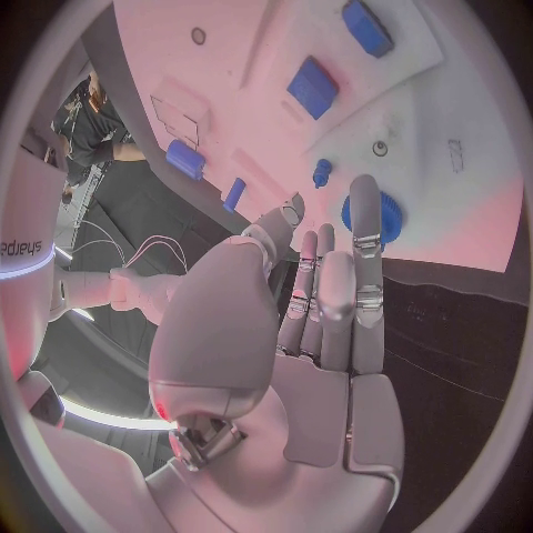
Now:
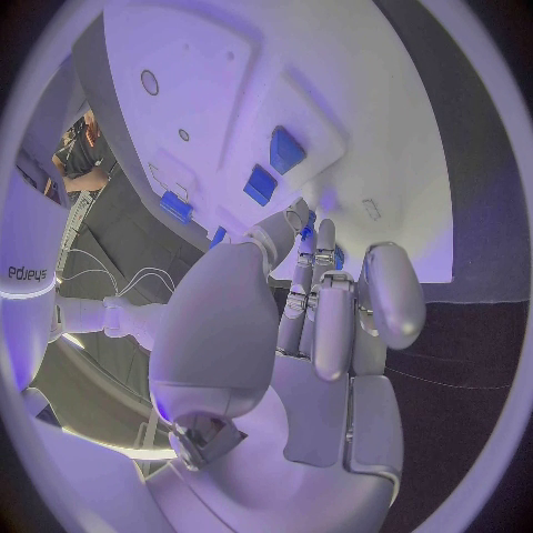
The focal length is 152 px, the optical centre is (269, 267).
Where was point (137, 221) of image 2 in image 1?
[147, 192]
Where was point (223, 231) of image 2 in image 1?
[242, 185]
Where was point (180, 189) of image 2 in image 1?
[189, 124]
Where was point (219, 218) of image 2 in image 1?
[237, 165]
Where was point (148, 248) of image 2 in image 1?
[159, 218]
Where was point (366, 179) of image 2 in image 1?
[459, 109]
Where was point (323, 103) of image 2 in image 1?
out of view
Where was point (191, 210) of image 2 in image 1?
[202, 162]
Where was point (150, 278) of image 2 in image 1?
[159, 246]
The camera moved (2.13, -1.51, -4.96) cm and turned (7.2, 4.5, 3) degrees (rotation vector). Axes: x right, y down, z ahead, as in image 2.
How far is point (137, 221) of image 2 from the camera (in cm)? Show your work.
Same point in image 1: (147, 192)
Lens distortion: too large to triangulate
Estimated depth: about 105.8 cm
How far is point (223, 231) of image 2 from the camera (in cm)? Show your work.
Same point in image 1: (242, 185)
Lens distortion: too large to triangulate
Estimated depth: about 25.5 cm
